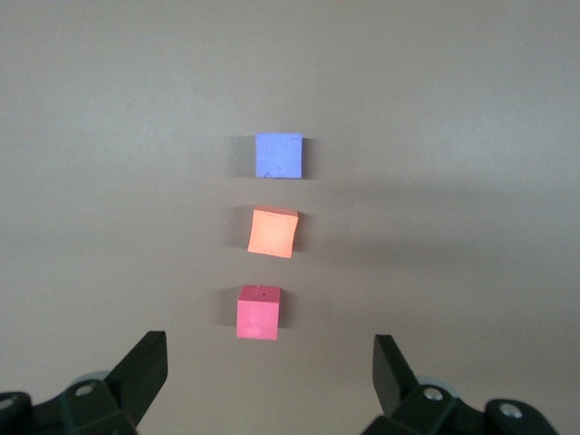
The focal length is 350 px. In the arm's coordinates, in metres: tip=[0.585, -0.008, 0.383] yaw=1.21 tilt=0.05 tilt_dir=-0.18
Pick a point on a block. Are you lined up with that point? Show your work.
Block: pixel (275, 224)
Going straight down, the gripper lands at: (283, 232)
Offset right in the picture ≈ -0.012 m
Offset up in the picture ≈ 0.012 m
Picture right, in the arm's axes = (cos(yaw), sin(yaw)) = (cos(1.21), sin(1.21)) = (0.353, 0.936)
Picture up, in the arm's axes = (-sin(yaw), cos(yaw)) = (-0.936, 0.353)
Move = offset right · picture right + offset up · picture up = -0.012 · (0.353, 0.936) + 0.012 · (-0.936, 0.353) = (-0.015, -0.007) m
New position = tip + move = (0.585, -0.008) + (-0.015, -0.007) = (0.570, -0.015) m
Length of the move = √((-0.015)² + (-0.007)²) = 0.017 m
Lined up (within 0.02 m)? 0.017 < 0.02, so yes
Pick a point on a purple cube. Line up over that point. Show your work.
Purple cube: pixel (278, 149)
Going straight down, the gripper lands at: (283, 232)
Offset right in the picture ≈ -0.004 m
Offset up in the picture ≈ 0.114 m
Picture right, in the arm's axes = (cos(yaw), sin(yaw)) = (cos(1.21), sin(1.21)) = (0.353, 0.936)
Picture up, in the arm's axes = (-sin(yaw), cos(yaw)) = (-0.936, 0.353)
Move = offset right · picture right + offset up · picture up = -0.004 · (0.353, 0.936) + 0.114 · (-0.936, 0.353) = (-0.108, 0.036) m
New position = tip + move = (0.585, -0.008) + (-0.108, 0.036) = (0.477, 0.028) m
Length of the move = √((-0.108)² + 0.036²) = 0.114 m
Lined up before the move (within 0.02 m)? 0.114 ≥ 0.02, so no
